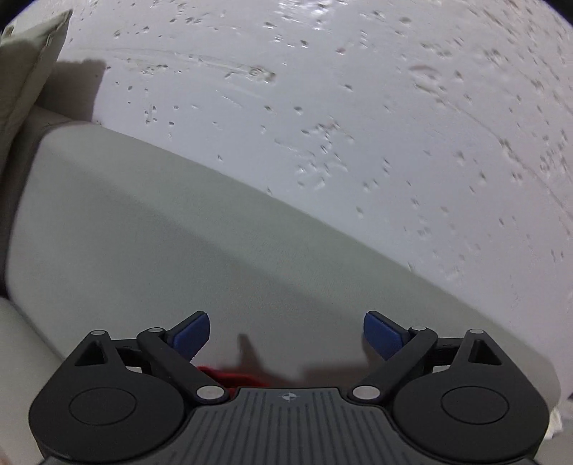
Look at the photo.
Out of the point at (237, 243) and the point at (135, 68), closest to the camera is the point at (237, 243).
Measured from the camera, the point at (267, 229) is 21 cm away.
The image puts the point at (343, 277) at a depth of 20 cm.
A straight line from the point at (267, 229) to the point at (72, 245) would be 20 cm long.
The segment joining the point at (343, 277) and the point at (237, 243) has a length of 8 cm.
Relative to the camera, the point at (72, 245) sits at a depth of 20 cm.
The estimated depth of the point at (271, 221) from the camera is 22 cm.
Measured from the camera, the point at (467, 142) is 22 cm away.
